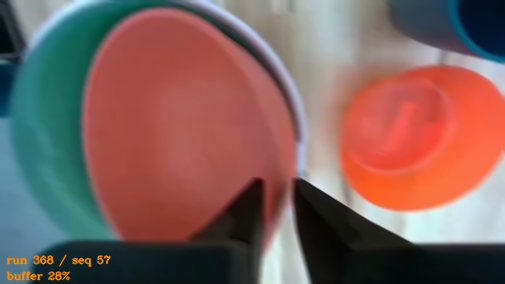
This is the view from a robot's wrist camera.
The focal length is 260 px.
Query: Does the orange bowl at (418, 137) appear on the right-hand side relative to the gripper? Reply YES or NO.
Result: YES
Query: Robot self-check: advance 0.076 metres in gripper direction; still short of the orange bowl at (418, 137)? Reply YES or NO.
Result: YES
